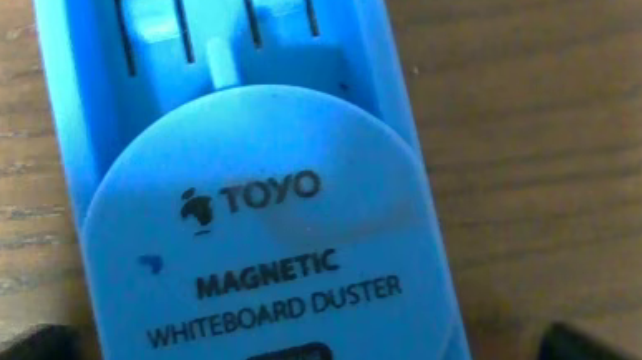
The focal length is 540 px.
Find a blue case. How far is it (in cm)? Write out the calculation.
Location: (287, 352)
Edge pixels: (74, 208), (417, 137)
Apparent span = √((417 − 74)² + (208 − 137)²) = 350 px
True span ≈ 5.1 cm
Depth = focal length × true span ÷ apparent span = 540 × 5.1 ÷ 350 = 7.9 cm
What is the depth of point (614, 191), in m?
0.106
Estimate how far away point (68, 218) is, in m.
0.102
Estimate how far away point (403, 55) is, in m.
0.106
